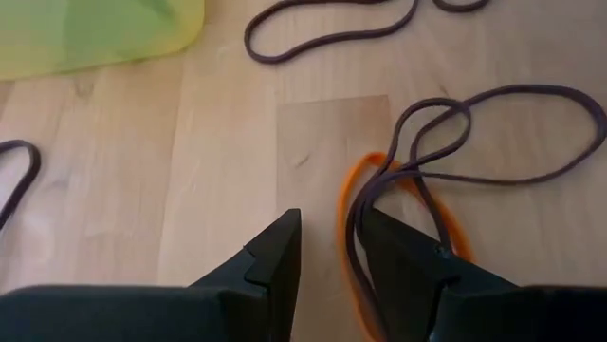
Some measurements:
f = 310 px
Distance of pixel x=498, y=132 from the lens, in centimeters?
Roughly 11.7 centimeters from the viewpoint.
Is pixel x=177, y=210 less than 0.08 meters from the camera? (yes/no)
No
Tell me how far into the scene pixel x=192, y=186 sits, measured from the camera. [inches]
Somewhere near 5.0 inches.
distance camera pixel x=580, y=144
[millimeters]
Around 111 millimeters.
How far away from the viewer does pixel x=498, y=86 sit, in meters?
0.123 meters.
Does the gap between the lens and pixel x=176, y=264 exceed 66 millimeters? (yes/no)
Yes
